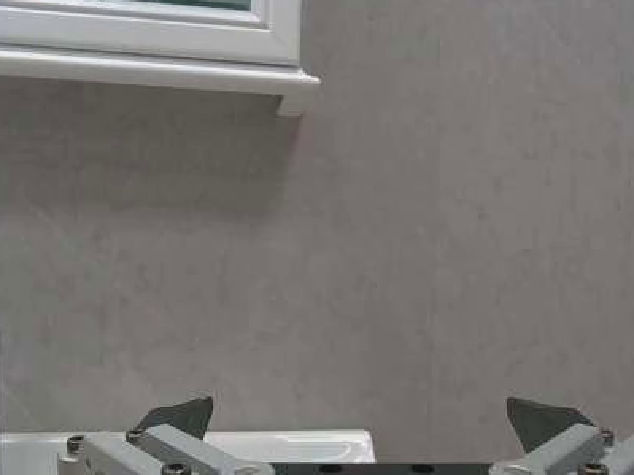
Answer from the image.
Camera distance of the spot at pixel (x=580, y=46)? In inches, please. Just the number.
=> 30.5
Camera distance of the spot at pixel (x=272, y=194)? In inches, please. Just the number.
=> 27.9
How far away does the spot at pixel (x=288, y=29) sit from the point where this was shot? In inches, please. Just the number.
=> 23.8
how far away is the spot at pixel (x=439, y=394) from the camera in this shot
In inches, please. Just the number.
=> 28.8
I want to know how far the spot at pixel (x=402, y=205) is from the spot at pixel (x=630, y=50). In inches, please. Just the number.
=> 14.3
